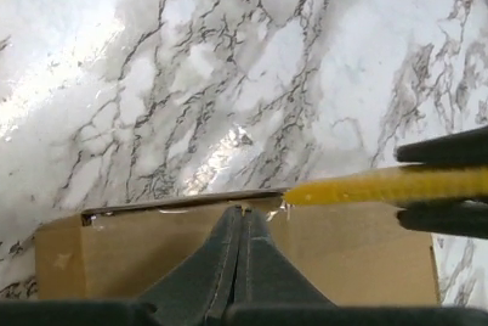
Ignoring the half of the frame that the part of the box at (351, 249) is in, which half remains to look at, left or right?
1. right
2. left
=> 2
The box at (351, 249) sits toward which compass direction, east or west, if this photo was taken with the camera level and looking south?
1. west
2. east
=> 1
